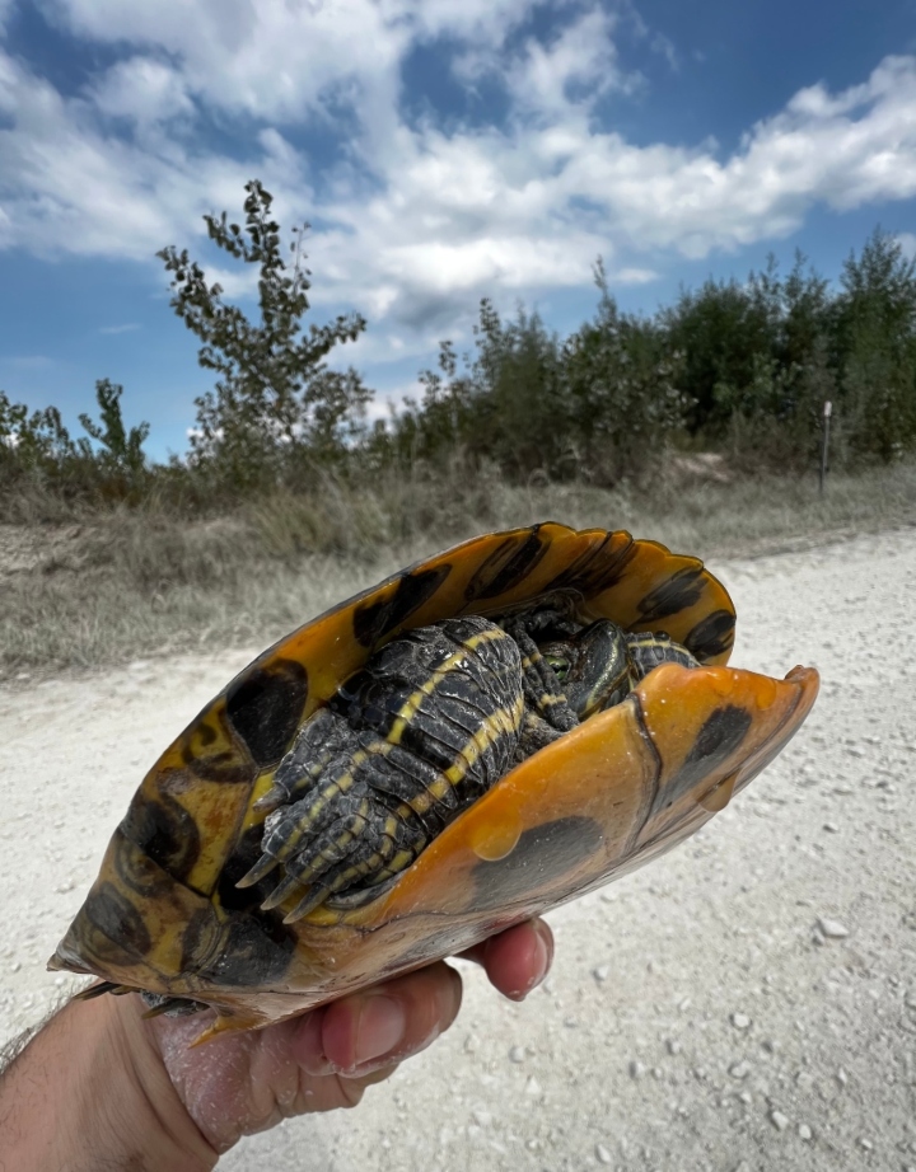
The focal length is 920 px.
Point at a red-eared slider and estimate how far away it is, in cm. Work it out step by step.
Pixel: (433, 770)
Endpoints: (51, 961), (732, 624)
Size in pixels = sqrt((732 - 51)^2 + (961 - 624)^2) = 760 px
Physical size: about 18.0 cm
Distance from the camera = focal length * physical size / size in pixels = 920 * 18.0 / 760 = 21.8 cm
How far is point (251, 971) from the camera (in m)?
0.219
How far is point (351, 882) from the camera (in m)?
0.208
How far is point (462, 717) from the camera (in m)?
0.218
